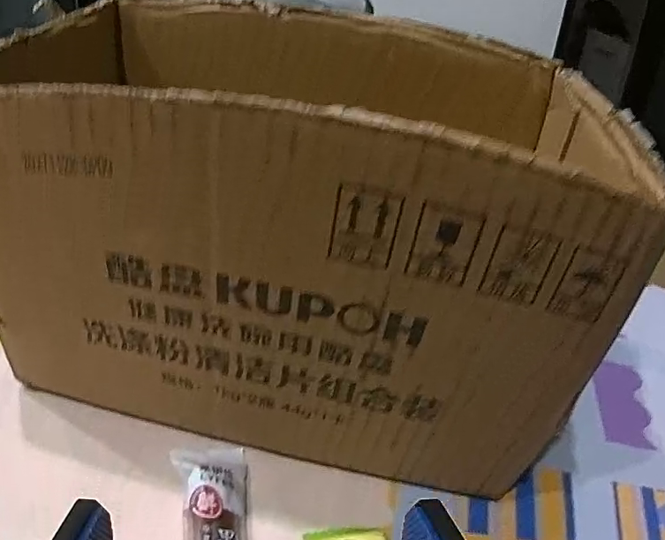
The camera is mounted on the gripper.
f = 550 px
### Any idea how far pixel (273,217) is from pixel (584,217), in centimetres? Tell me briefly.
In the real scene, pixel (273,217) and pixel (584,217) are separated by 8 centimeters, point to point.

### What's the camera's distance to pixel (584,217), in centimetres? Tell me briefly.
In this image, the depth of pixel (584,217) is roughly 13 centimeters.

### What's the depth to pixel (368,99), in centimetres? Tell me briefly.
Pixel (368,99) appears at a camera distance of 27 centimeters.

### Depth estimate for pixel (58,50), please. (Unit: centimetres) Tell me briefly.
The camera sees pixel (58,50) at a depth of 21 centimeters.

